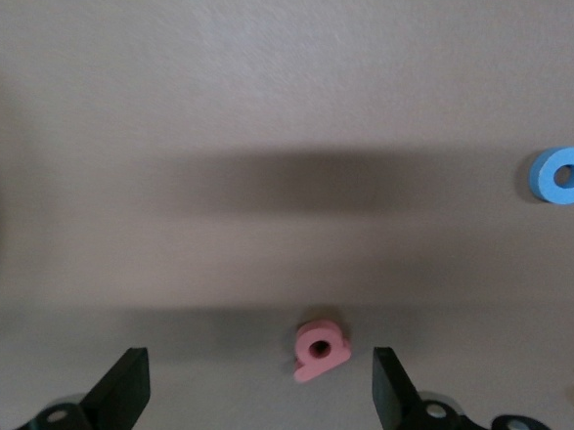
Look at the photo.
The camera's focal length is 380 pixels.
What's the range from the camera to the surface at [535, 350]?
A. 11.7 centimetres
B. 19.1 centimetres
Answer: B
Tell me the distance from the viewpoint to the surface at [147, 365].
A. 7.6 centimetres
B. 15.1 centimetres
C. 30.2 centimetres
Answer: B
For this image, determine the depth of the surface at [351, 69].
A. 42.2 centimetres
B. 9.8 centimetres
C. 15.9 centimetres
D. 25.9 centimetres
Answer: C
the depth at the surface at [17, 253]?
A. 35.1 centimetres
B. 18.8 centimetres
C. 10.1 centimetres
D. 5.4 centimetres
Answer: B
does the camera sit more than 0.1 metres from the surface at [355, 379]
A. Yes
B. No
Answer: A
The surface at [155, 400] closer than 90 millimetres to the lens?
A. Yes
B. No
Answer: B
